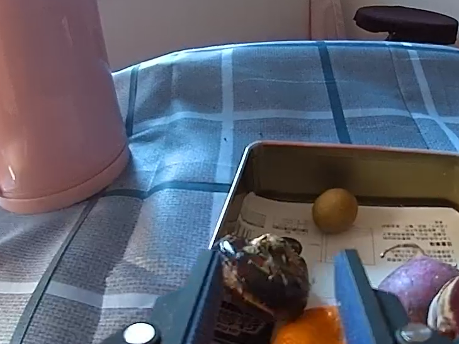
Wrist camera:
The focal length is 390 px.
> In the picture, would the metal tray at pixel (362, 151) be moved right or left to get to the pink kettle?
left
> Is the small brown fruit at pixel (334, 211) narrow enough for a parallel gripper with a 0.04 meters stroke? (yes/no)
yes
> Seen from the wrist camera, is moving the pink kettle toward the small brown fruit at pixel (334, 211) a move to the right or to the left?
right
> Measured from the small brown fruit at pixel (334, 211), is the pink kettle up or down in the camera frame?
up
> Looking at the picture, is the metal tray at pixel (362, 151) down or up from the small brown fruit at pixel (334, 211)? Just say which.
up
